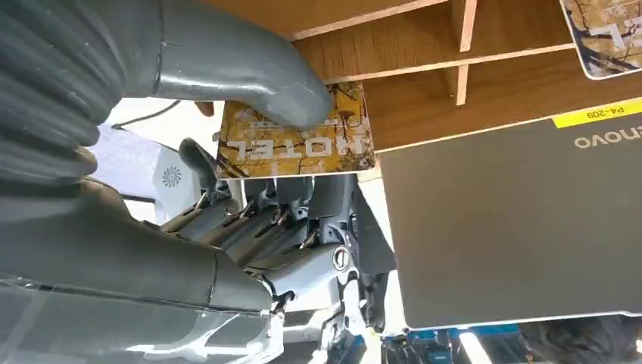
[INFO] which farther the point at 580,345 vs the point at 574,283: the point at 580,345
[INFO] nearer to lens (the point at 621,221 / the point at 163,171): the point at 621,221
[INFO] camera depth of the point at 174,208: 117.4cm
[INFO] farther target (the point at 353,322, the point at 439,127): the point at 353,322
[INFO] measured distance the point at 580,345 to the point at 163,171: 127.0cm
